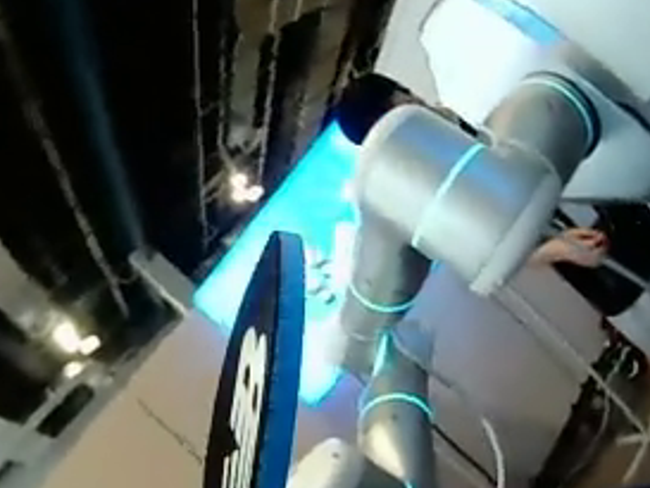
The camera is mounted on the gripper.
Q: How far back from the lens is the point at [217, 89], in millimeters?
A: 6865
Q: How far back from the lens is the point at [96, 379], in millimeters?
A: 7249
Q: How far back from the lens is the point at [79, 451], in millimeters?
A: 1932
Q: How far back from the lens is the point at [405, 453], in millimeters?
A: 506
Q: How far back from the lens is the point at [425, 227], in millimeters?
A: 443
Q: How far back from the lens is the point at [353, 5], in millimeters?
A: 7634
